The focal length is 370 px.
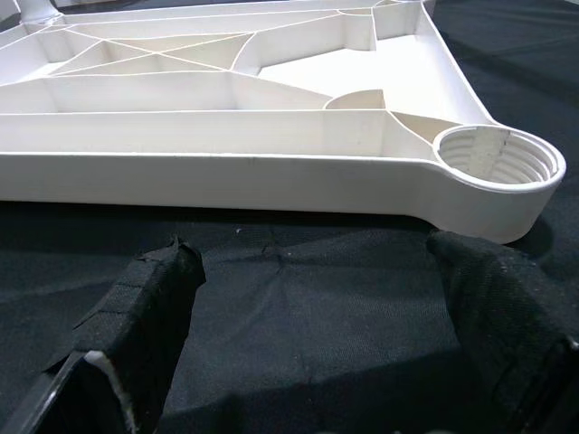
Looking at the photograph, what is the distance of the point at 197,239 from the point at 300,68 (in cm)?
25.8

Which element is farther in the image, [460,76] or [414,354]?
[460,76]

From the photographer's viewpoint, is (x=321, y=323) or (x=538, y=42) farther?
(x=538, y=42)

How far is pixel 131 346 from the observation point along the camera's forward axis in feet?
0.212

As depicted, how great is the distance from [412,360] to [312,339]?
38 millimetres

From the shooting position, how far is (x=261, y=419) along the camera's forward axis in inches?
5.06

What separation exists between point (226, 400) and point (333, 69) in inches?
13.00

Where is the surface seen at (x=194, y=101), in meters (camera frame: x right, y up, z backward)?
(-0.085, 0.099, -0.316)

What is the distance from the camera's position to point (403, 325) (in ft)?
0.488

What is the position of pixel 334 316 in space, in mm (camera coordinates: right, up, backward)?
(16, -40, -153)

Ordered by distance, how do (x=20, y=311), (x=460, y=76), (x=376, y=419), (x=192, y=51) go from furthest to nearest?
(x=192, y=51) → (x=460, y=76) → (x=20, y=311) → (x=376, y=419)

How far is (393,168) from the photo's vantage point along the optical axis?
0.179 metres

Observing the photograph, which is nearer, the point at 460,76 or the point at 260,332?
the point at 260,332

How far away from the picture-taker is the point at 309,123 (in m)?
0.229

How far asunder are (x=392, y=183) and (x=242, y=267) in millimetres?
83

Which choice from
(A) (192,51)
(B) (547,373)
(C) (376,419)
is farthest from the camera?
(A) (192,51)

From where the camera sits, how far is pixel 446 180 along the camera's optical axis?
0.562 ft

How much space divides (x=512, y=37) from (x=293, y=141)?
33.0cm

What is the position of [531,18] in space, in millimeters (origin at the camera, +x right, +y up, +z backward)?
(281, 239, -448)

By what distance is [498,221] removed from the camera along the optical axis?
163 mm

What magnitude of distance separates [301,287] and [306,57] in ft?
1.042

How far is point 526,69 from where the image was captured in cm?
33.9

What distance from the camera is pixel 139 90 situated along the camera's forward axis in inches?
12.59
